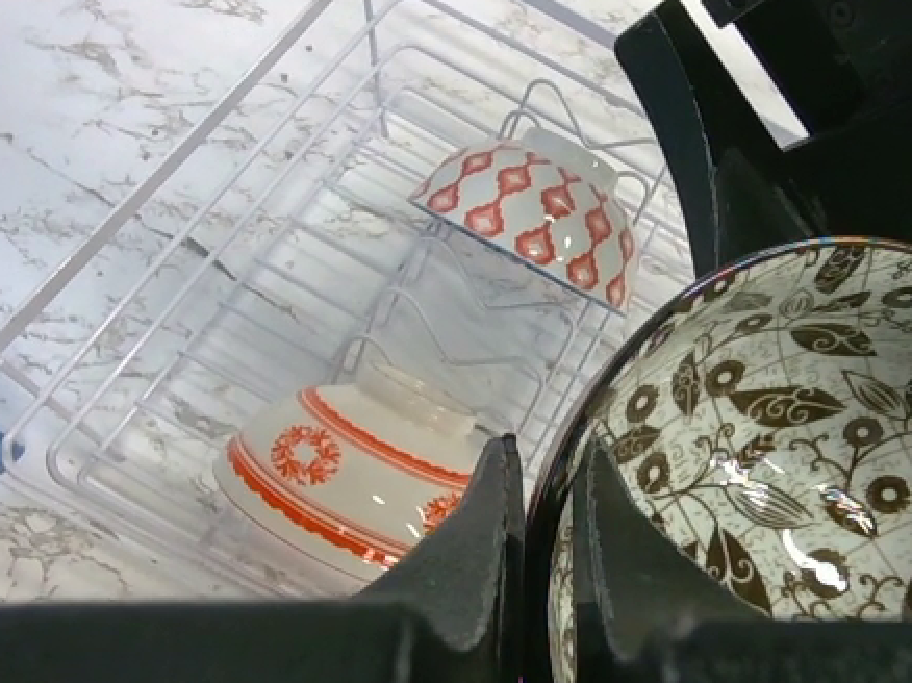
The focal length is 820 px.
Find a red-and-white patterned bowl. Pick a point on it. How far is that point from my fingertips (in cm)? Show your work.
Where the fingertips would meet: at (555, 457), depth ≈ 14.9 cm
Red-and-white patterned bowl: at (536, 211), depth ≈ 33.6 cm
Ahead = object depth − fingertip depth = 33.6 − 14.9 = 18.7 cm
Right of the fingertips ≈ -1.0 cm
Down from the fingertips ≈ -7.7 cm
Distance = √(ahead² + right² + down²) = √(18.7² + (-1.0)² + (-7.7)²) = 20.2 cm
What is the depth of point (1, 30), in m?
0.454
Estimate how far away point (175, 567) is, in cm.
36.9
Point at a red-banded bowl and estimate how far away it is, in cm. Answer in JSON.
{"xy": [334, 467], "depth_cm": 27.6}
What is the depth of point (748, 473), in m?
0.190
